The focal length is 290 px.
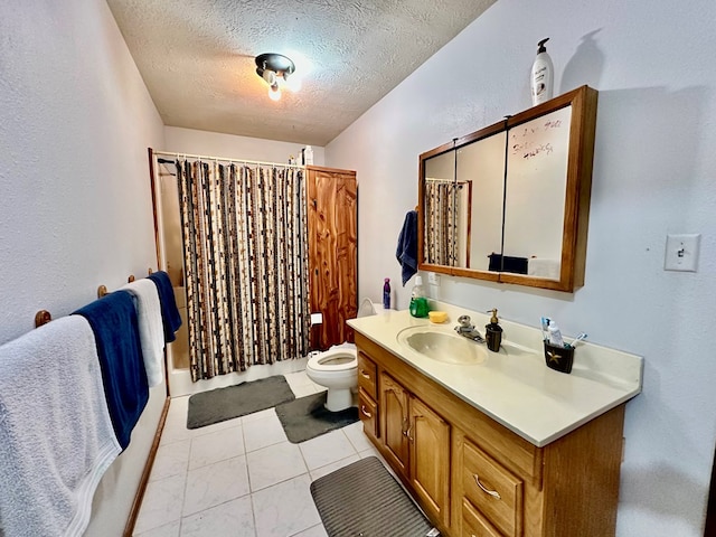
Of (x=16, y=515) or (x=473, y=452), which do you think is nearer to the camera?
(x=16, y=515)

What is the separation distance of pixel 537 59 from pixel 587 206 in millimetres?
609

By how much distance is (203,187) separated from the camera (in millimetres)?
2268

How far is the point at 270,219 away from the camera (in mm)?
2512

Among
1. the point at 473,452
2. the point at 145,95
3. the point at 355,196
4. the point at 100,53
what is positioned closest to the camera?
the point at 473,452

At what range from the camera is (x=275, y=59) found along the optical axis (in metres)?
1.67

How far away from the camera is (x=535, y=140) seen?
120 cm

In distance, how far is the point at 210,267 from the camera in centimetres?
235

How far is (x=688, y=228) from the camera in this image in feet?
2.81

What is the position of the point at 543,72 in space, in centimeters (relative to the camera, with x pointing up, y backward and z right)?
(76, -111, 72)

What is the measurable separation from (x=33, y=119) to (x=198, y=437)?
190 cm

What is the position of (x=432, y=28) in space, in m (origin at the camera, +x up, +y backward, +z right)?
(1.24, -1.48, 0.38)

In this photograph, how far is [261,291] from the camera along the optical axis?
254 centimetres

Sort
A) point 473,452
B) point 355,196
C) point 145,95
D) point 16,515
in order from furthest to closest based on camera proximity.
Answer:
1. point 355,196
2. point 145,95
3. point 473,452
4. point 16,515

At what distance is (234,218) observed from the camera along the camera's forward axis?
7.85 feet

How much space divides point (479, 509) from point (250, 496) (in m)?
1.12

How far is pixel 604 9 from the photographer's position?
983 mm

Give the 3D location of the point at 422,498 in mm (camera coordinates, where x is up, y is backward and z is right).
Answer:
(-1022, -1271, 286)

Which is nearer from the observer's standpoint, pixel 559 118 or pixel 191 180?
pixel 559 118

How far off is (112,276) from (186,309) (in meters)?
1.25

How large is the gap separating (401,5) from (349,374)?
208 centimetres

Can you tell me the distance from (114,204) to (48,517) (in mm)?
1212
